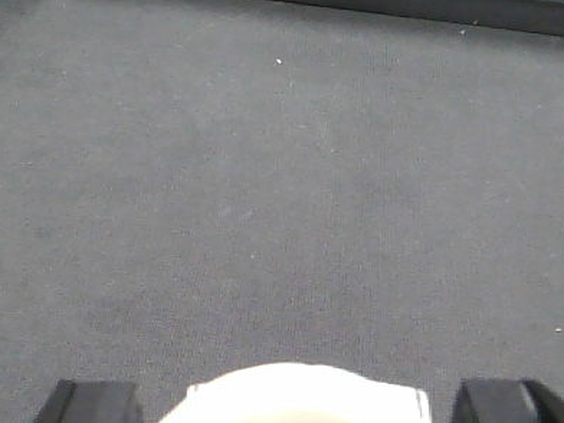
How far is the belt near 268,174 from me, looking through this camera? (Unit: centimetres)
62.6
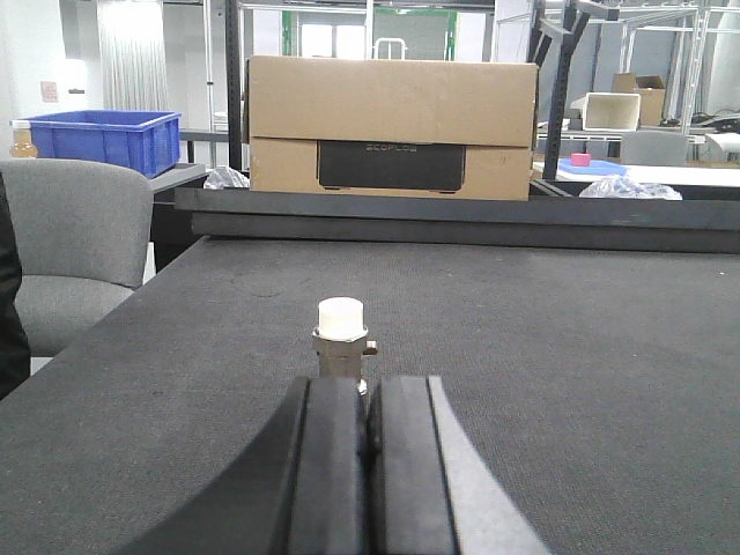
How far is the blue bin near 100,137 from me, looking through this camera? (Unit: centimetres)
136.0
